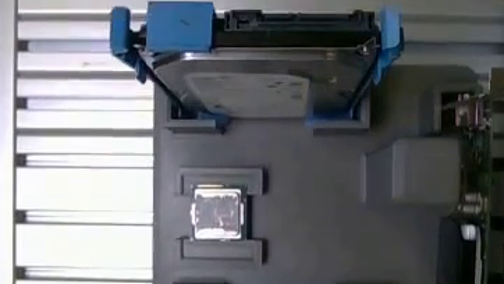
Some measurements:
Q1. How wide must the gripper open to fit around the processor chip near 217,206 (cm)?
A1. About 3.3 centimetres.

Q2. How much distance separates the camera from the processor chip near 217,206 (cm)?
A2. Looks like 35.8 centimetres.

